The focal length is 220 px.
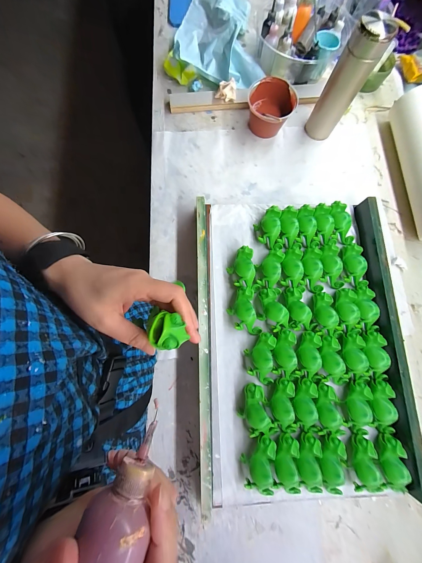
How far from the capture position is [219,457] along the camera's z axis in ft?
1.37

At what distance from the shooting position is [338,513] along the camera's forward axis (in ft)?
1.36

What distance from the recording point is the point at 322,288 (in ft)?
1.58

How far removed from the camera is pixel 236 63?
0.59 meters

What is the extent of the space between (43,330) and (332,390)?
0.47 meters

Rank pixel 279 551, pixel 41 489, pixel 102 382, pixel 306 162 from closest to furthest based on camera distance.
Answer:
1. pixel 41 489
2. pixel 102 382
3. pixel 279 551
4. pixel 306 162

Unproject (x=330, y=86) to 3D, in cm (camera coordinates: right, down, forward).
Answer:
(26.2, -42.4, 48.9)

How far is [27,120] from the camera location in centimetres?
143.9

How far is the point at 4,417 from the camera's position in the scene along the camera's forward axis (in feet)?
0.45

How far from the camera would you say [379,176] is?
57.2 centimetres

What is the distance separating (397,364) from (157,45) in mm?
975

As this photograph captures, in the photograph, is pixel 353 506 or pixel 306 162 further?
pixel 306 162

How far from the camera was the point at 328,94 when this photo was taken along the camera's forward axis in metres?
0.50

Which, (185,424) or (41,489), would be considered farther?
(185,424)

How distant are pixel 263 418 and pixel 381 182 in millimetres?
625

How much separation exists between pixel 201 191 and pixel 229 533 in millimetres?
683

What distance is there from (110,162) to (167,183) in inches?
51.53

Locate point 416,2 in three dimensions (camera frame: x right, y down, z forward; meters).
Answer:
(0.617, -0.836, 0.673)

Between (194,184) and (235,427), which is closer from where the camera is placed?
(235,427)

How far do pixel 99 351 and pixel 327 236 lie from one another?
0.49 metres

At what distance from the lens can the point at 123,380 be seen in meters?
0.31

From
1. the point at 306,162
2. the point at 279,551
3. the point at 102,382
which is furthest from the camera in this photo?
the point at 306,162

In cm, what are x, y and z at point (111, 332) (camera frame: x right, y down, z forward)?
(-9.1, 4.7, 20.5)
